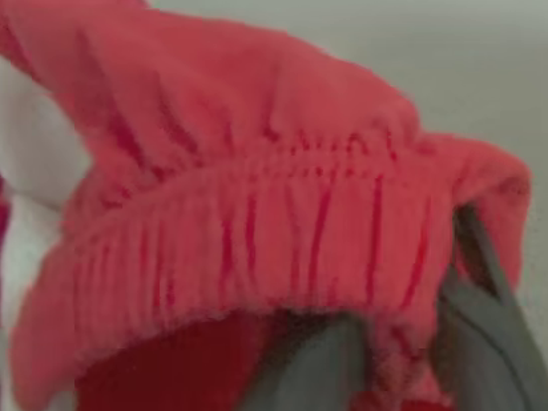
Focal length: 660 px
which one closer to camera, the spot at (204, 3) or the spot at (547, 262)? The spot at (547, 262).
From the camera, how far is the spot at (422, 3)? 66.7 cm.
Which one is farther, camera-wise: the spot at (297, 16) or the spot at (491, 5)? The spot at (491, 5).
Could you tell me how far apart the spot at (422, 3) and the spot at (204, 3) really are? 24.0 cm.
